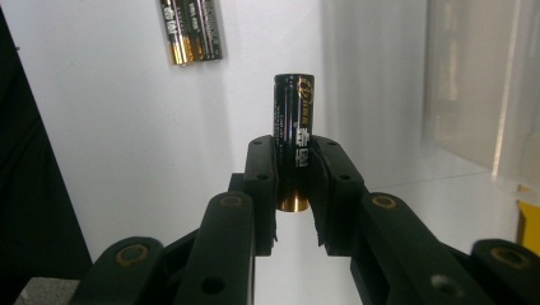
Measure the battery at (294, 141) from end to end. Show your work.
Real size ≈ 4.8 cm
Endpoints: (294, 74), (294, 211)
Size in pixels = 211 - 74 = 137 px
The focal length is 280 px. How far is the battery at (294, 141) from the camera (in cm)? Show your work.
Depth = focal length × real size / size in pixels = 280 × 4.8 / 137 = 9.8 cm
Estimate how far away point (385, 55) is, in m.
0.179
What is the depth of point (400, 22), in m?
0.174
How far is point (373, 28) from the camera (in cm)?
17.4
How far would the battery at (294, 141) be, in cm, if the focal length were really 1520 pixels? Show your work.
Depth = focal length × real size / size in pixels = 1520 × 4.8 / 137 = 53.3 cm
